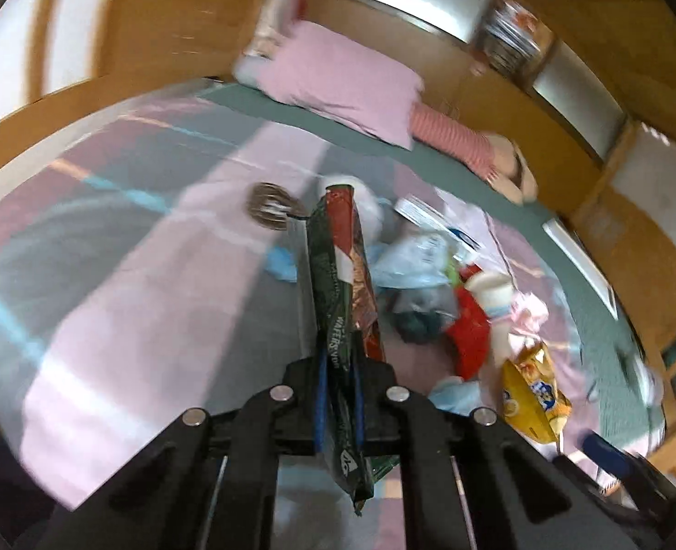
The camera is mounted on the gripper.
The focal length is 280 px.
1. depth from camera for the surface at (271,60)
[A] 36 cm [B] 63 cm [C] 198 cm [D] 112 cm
[B]
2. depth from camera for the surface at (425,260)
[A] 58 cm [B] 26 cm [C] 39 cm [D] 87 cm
[B]
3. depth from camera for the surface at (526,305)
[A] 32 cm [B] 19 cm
[A]
